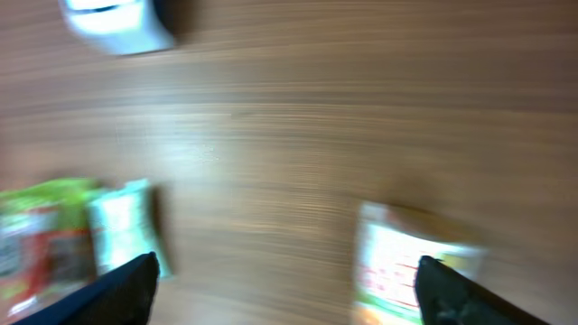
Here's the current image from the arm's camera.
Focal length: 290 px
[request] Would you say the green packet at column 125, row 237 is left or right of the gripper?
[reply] left
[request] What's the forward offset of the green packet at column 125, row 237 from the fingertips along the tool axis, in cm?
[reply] 21 cm
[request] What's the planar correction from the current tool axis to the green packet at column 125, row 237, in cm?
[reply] 19 cm to the left; 16 cm down
